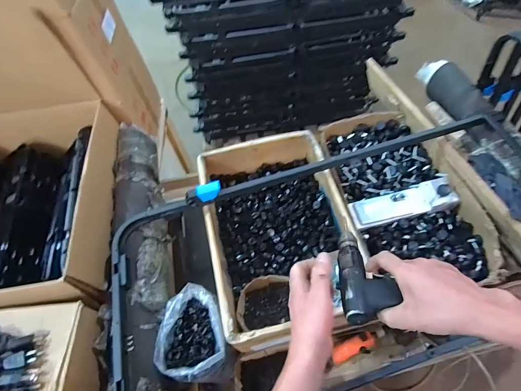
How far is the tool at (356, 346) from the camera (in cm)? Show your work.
Opposite edges: (331, 358), (374, 336)
Actual size across the line of sight ≈ 12.3 cm
Size in pixels = √((374 - 331)² + (358 - 336)²) = 48 px
Focal length ≈ 310 px
Depth = focal length × actual size / size in pixels = 310 × 12.3 / 48 = 79.4 cm
